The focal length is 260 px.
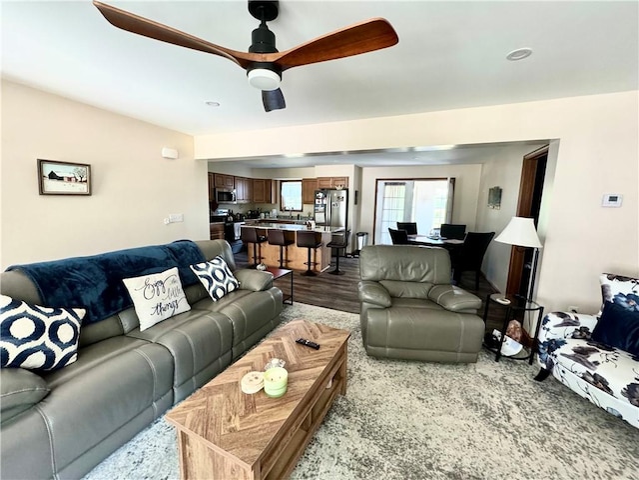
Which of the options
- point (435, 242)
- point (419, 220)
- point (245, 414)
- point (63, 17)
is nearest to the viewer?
point (245, 414)

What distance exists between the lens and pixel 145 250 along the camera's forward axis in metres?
2.40

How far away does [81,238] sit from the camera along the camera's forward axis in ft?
9.77

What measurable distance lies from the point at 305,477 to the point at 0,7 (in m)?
3.02

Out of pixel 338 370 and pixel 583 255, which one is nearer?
pixel 338 370

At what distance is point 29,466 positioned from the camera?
1134 mm

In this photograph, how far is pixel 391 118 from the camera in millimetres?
3100

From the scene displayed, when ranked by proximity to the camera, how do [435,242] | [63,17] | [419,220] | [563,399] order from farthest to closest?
[419,220] → [435,242] → [563,399] → [63,17]

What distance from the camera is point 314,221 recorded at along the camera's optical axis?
6.57m

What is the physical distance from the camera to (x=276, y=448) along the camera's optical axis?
1.21 m

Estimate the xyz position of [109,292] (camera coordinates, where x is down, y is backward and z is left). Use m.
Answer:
(0.39, -1.95, 1.55)

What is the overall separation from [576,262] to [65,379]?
3.99 meters

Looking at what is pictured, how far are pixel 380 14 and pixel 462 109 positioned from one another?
180cm

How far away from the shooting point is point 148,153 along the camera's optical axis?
3582 millimetres

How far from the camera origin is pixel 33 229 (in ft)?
8.52

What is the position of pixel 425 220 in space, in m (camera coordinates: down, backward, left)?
(-0.52, -7.05, -2.85)

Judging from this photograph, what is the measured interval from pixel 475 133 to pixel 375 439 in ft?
9.58

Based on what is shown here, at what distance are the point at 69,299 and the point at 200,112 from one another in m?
2.34

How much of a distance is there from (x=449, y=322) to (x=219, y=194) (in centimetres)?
586

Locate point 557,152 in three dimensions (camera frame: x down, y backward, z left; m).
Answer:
(-0.83, -2.49, -2.25)

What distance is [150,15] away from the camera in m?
1.51

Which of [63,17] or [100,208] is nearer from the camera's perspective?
[63,17]

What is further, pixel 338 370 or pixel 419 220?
pixel 419 220
